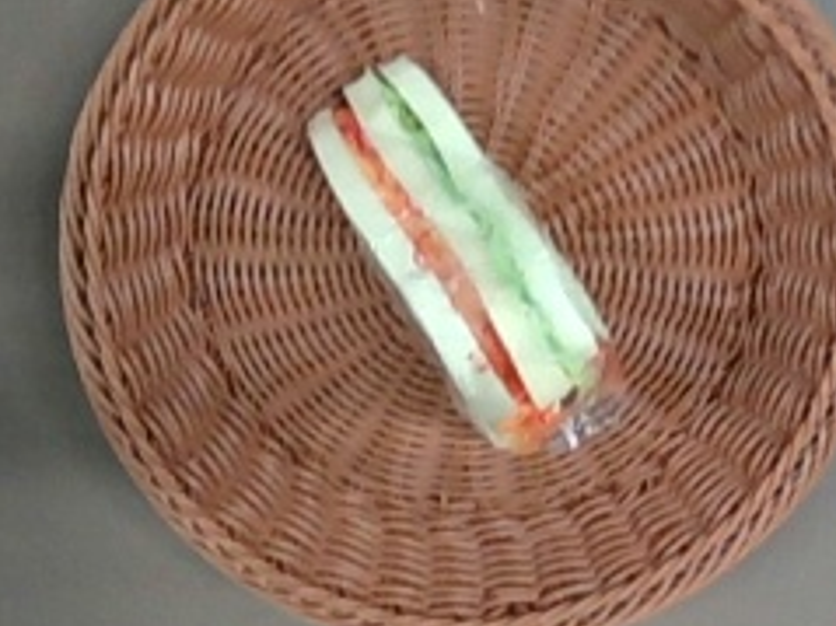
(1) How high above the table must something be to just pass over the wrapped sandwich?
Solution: Approx. 2.7 inches
